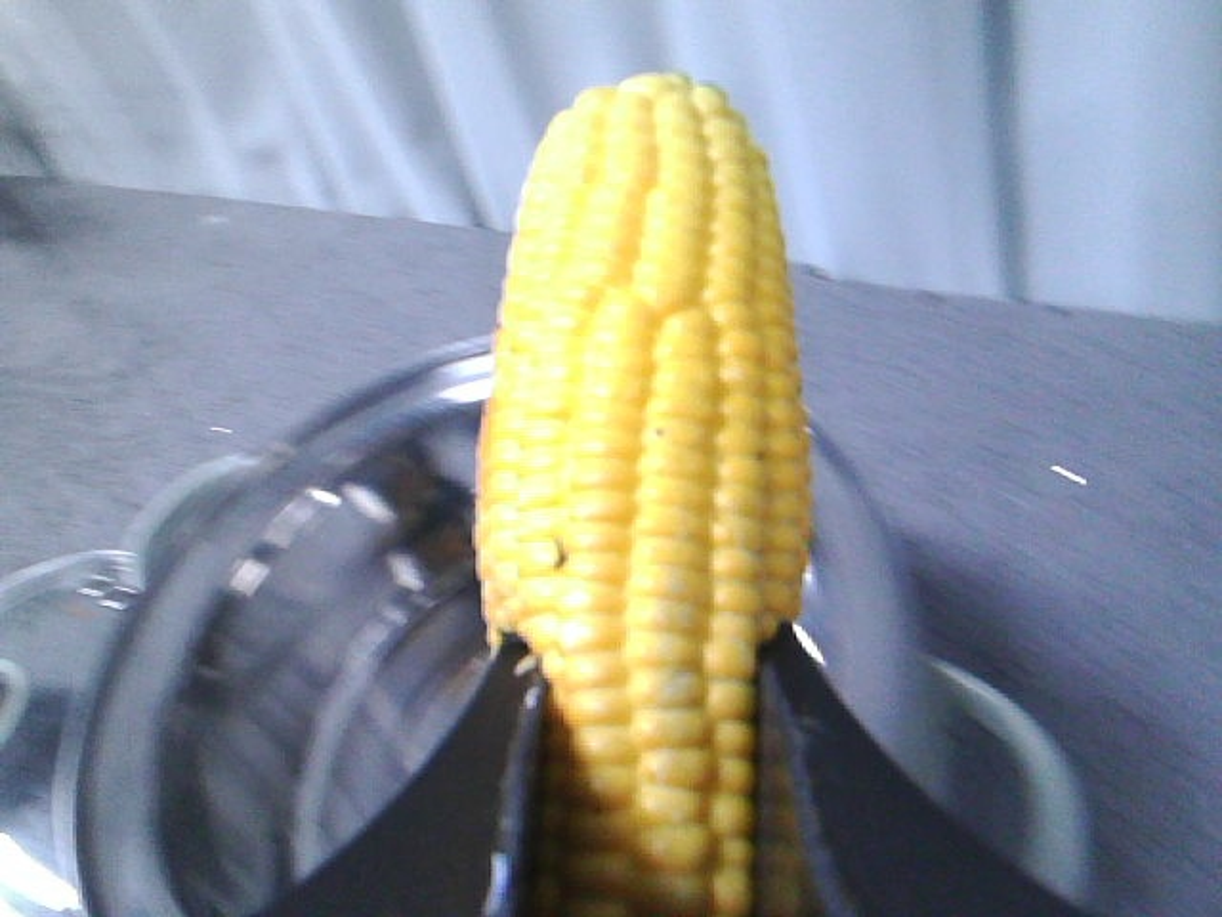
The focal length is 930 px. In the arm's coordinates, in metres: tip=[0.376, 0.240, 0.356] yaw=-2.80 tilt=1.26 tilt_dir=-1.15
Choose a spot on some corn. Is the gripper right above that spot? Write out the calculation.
Corn: pixel (642, 507)
Going straight down, the gripper lands at: (624, 692)
Error right in the picture ≈ 0.009 m
Error up in the picture ≈ 0.004 m
Picture right, in the arm's axes = (cos(yaw), sin(yaw)) = (cos(-2.80), sin(-2.80)) = (-0.942, -0.335)
Picture up, in the arm's axes = (-sin(yaw), cos(yaw)) = (0.335, -0.942)
Move = error right · picture right + error up · picture up = 0.009 · (-0.942, -0.335) + 0.004 · (0.335, -0.942) = (-0.007, -0.007) m
Goal = tip + move = (0.376, 0.240) + (-0.007, -0.007) = (0.369, 0.233) m
Length of the move = √((-0.007)² + (-0.007)²) = 0.010 m
Lined up (within 0.02 m)? 0.010 < 0.02, so yes
